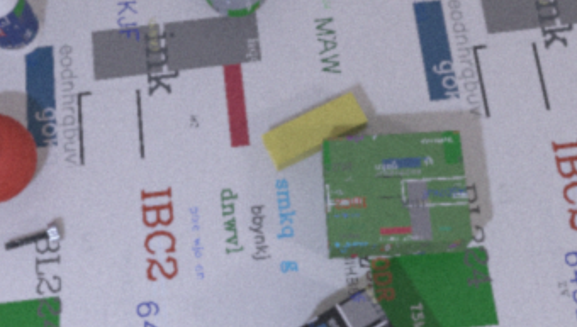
sensor-to-block @ <313, 129> distance: 88.6 centimetres.
the point at <328, 166> z distance from camera: 84.3 centimetres.
depth of the point at <452, 171>: 84.0 centimetres.
measured depth of the box @ <396, 195>: 83.5 centimetres.
